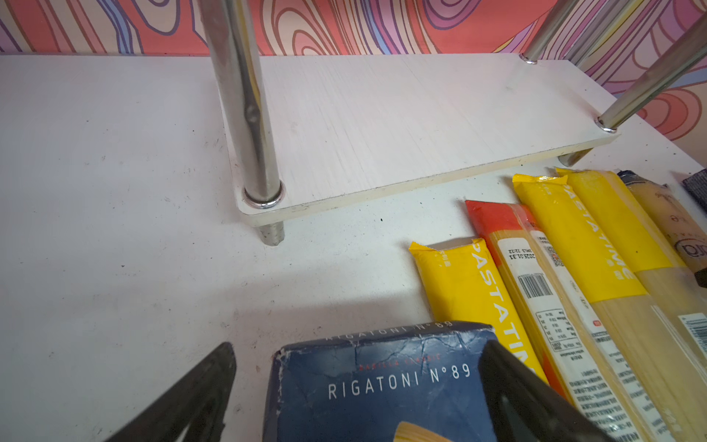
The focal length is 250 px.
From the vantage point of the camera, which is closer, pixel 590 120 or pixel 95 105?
pixel 95 105

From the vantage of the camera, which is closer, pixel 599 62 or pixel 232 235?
pixel 232 235

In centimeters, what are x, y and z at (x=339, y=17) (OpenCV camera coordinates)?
(-2.9, -32.2, 42.8)

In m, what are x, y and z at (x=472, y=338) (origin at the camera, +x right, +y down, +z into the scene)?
(0.075, 0.074, 0.159)

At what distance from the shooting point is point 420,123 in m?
0.270

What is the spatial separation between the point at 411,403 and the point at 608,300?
24.7 cm

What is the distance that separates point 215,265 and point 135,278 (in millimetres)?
60

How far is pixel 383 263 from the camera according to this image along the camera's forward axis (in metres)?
0.249

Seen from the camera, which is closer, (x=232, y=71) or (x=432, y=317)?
(x=232, y=71)

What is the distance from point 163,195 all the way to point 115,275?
0.258 feet

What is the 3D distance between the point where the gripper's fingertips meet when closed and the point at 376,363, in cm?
5.6

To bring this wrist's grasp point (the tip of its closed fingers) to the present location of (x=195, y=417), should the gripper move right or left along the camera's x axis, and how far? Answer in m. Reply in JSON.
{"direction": "left", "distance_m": 0.048}

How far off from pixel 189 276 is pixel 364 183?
0.167 metres

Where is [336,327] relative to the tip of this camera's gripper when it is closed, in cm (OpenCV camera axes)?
(-1.6, 3.8, 11.7)

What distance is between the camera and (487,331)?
0.533ft

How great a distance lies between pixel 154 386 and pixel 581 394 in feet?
1.029

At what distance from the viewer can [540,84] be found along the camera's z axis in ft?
1.245

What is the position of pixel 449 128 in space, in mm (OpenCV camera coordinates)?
(104, -91, 276)

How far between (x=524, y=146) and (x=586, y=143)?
110 millimetres

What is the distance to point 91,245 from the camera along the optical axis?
21.0cm

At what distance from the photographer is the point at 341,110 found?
25.8 cm

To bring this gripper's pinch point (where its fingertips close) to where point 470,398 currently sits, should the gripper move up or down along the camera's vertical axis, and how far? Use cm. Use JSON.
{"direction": "down", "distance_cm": 4.8}

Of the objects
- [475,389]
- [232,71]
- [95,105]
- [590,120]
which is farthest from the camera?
[590,120]

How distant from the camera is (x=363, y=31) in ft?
1.507

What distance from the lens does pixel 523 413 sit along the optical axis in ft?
0.234

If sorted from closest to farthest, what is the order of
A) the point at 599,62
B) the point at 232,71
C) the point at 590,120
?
1. the point at 232,71
2. the point at 590,120
3. the point at 599,62

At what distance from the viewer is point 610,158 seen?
427 millimetres
